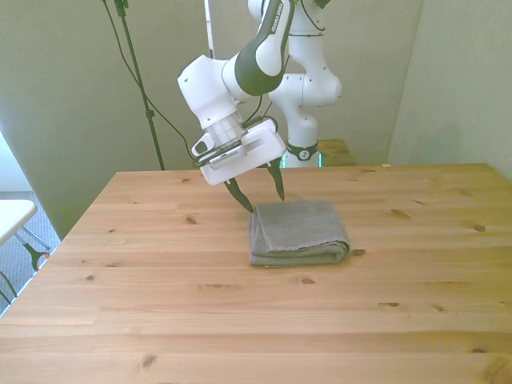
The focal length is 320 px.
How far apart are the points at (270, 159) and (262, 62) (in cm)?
19.8
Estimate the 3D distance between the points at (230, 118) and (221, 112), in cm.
2.2
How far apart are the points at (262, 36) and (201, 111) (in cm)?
18.8
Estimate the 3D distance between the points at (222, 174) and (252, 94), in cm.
18.8
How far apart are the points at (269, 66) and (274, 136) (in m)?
0.14
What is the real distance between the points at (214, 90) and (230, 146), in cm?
11.5
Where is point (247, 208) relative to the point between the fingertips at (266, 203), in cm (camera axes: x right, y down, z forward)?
-4.4, 1.2, 0.5
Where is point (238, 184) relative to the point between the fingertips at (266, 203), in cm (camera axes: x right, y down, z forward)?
-6.6, -4.5, -0.2
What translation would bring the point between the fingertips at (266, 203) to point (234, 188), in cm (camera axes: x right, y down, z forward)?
-7.3, -3.6, -1.0
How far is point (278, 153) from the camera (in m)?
0.67
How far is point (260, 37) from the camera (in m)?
0.61
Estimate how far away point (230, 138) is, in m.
0.66
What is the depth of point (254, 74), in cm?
59.5
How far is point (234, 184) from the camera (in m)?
0.73
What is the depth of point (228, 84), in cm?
65.7
